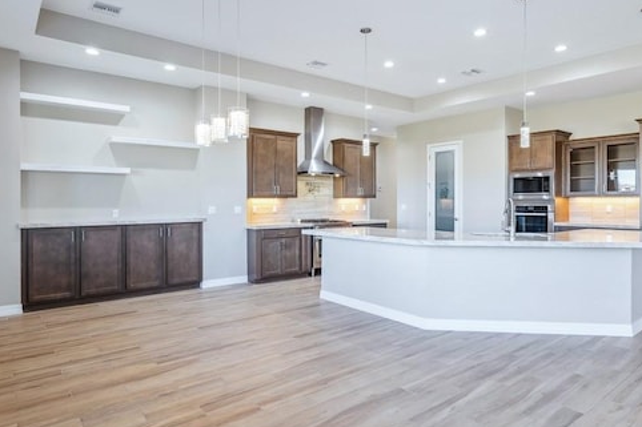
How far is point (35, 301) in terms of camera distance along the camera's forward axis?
484cm

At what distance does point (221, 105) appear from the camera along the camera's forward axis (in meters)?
6.17

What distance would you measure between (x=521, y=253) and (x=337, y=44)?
3.17 m

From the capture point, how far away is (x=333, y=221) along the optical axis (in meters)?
7.59

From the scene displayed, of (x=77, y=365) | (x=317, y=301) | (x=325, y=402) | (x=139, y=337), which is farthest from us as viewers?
(x=317, y=301)

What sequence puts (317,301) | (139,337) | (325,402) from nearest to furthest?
(325,402) < (139,337) < (317,301)

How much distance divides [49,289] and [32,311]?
287 mm

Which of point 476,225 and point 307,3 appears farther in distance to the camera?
point 476,225

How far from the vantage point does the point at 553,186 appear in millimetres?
6746

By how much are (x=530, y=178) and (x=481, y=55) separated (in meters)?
2.57

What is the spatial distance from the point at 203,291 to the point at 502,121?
556 cm

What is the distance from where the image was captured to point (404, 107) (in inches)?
302

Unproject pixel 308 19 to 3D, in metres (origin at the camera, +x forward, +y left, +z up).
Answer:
(4.43, 0.13, 2.06)

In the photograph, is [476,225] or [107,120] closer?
[107,120]

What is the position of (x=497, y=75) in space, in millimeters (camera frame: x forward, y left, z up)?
(6355, -2651, 2088)

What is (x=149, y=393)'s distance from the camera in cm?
287

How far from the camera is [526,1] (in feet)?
13.2

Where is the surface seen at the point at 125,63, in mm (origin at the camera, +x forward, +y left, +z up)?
(5037, 2347, 1814)

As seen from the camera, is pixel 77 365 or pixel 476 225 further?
pixel 476 225

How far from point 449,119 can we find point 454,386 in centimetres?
605

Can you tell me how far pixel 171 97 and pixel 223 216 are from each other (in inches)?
74.0

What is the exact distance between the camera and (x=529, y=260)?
4093 mm

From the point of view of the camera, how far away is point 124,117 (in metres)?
5.74
